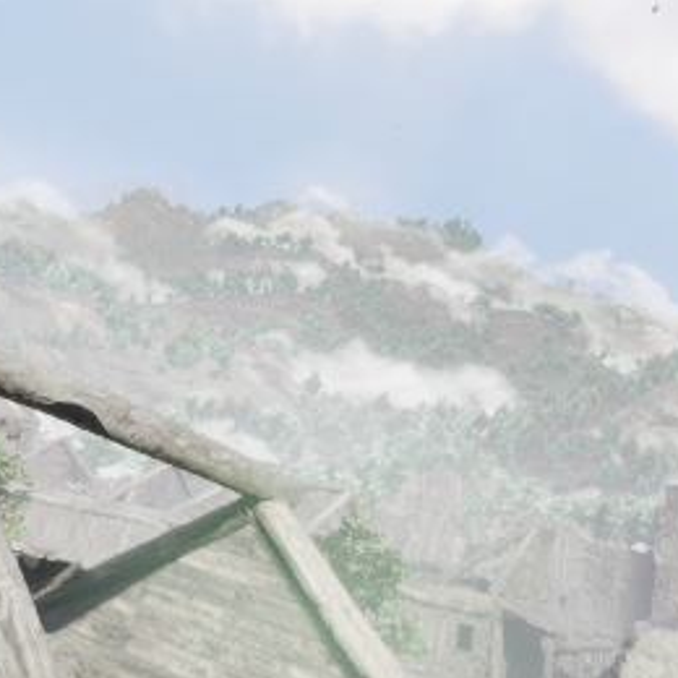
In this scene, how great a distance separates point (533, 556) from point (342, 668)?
29.2 m

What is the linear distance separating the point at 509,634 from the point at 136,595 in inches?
1020

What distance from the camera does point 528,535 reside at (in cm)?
3593

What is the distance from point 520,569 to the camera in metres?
35.3

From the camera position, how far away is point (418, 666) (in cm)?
3188

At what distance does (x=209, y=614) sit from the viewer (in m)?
10.3

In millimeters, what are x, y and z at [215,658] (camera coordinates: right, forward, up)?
(-1458, 10031, -3742)

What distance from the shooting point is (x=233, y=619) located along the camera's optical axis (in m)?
10.1

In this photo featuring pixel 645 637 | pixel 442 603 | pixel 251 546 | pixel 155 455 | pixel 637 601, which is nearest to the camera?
pixel 155 455

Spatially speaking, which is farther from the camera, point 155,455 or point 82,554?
point 82,554

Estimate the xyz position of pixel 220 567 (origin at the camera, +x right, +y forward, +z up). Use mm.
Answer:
(-1474, 10514, -2822)

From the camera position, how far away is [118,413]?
865cm

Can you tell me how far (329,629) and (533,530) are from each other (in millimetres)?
28813

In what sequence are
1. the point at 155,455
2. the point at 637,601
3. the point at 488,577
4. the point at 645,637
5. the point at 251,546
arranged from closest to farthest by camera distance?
the point at 155,455, the point at 251,546, the point at 645,637, the point at 488,577, the point at 637,601

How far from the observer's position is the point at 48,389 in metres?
8.03

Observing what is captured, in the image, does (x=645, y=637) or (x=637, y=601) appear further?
(x=637, y=601)

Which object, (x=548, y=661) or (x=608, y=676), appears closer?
(x=608, y=676)

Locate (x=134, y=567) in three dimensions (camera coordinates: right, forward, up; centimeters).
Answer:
(-267, 1107, -297)

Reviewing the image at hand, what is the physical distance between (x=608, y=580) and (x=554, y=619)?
23858 millimetres

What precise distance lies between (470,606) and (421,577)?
425 cm

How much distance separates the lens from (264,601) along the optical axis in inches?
393

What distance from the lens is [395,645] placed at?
24.4m

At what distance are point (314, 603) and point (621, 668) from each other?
10751 mm
